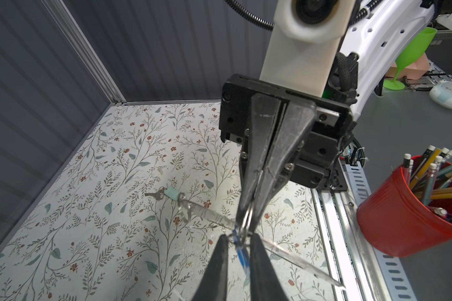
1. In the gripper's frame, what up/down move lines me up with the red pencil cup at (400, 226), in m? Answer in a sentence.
Move the gripper 0.152 meters down.
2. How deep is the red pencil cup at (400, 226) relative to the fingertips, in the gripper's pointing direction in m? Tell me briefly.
0.133 meters or so.
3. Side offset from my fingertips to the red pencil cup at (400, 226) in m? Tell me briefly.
Estimate: 0.260 meters to the right.
